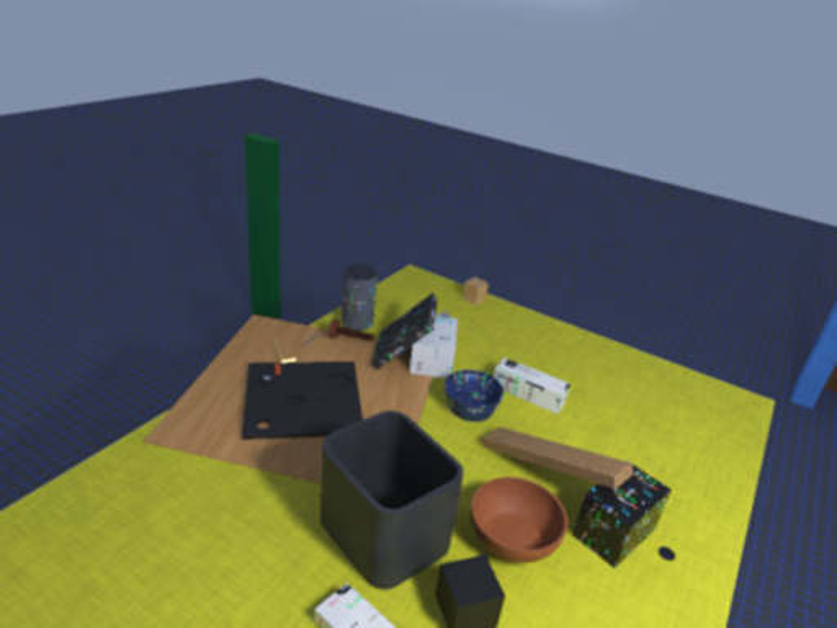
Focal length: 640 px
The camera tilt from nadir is 60°.
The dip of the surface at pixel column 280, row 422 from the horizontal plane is 1°.
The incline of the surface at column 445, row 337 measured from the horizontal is 0°.
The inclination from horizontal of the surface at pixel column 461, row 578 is 0°.
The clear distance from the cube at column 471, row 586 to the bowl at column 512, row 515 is 3 cm.
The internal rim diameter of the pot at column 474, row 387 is 10 cm.
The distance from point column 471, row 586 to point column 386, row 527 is 12 cm.
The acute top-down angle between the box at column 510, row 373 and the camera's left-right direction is 31°.
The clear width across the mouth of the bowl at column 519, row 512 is 12 cm.
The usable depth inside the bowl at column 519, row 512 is 4 cm.
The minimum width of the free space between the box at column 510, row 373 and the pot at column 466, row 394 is 3 cm.
